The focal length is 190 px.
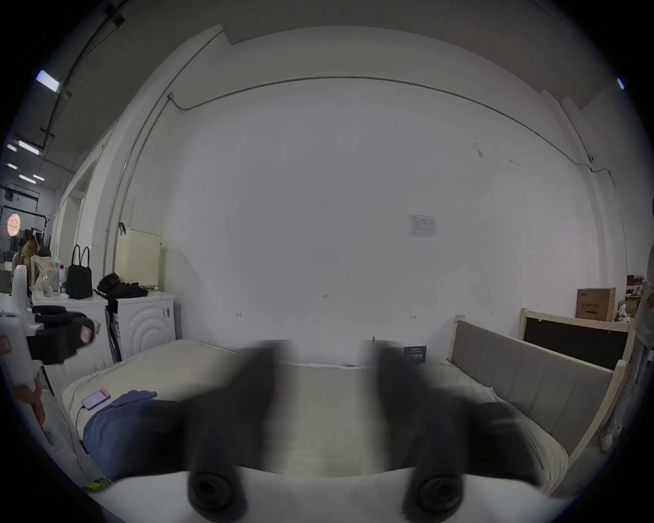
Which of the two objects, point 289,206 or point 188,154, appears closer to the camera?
point 289,206

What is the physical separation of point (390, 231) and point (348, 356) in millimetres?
923

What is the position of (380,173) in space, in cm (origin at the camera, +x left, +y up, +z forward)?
(-40.8, 67.3, 133.5)

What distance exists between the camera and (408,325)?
1223 millimetres

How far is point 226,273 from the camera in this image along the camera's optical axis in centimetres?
136.7

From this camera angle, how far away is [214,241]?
140.3cm

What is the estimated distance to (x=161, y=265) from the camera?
1.447m

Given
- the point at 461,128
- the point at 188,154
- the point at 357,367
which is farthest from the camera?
the point at 188,154

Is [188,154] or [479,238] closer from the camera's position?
[479,238]

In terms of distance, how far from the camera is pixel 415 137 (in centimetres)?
133.7

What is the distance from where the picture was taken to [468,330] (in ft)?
3.177

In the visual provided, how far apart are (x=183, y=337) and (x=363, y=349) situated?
1.580 m

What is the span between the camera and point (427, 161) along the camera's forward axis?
1313mm

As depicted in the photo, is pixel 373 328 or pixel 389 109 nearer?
pixel 373 328

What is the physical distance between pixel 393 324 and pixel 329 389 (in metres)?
0.620

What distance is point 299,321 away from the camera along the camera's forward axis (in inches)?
50.68

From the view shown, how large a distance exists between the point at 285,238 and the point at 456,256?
1.271 meters

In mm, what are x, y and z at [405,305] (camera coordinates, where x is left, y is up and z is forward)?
(-540, -303, 1238)

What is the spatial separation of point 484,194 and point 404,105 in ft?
3.676

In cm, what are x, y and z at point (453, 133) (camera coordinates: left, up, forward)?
(-120.4, 121.5, 131.1)

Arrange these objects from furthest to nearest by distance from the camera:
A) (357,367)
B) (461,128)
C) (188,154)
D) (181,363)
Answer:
(188,154), (461,128), (357,367), (181,363)

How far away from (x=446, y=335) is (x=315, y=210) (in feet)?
4.375

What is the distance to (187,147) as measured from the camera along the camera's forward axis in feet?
5.125
